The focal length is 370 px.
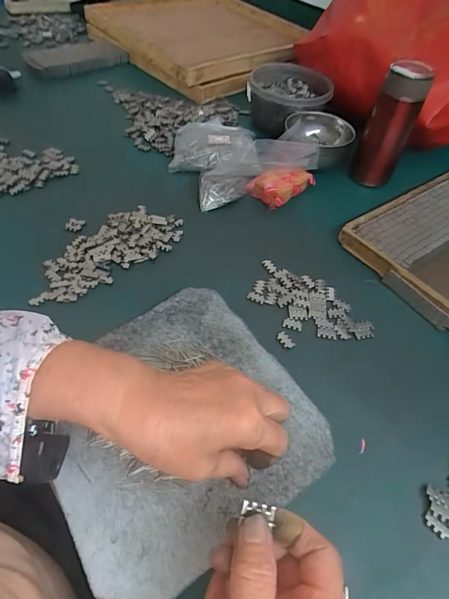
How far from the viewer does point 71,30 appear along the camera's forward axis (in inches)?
37.48

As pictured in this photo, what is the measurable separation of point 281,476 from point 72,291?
27.8 cm

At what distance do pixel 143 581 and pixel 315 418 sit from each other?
176mm

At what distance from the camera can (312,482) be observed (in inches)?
11.54

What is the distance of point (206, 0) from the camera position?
110.9 cm

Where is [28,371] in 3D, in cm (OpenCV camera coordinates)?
(-12.4, 4.6, 23.9)

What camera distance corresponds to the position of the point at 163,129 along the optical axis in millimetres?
639

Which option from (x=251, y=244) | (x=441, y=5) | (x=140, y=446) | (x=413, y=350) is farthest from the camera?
(x=441, y=5)

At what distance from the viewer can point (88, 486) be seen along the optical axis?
0.918 ft

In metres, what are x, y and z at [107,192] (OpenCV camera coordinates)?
(-0.177, -0.162, 0.569)

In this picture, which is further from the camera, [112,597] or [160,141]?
[160,141]

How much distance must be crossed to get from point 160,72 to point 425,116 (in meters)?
0.529

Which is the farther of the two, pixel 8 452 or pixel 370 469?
pixel 370 469

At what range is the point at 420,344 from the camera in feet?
1.321

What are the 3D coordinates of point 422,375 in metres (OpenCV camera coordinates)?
(0.203, 0.078, 0.377)

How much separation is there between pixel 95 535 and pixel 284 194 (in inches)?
17.58

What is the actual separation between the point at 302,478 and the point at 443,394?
17.5cm

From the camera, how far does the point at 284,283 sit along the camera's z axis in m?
0.432

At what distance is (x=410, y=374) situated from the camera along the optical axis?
0.377 meters

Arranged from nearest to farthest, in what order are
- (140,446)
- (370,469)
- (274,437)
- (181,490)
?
(140,446), (274,437), (181,490), (370,469)

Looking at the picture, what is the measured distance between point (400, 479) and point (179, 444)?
20.0cm

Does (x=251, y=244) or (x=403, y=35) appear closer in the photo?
(x=251, y=244)

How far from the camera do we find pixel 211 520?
0.892 ft
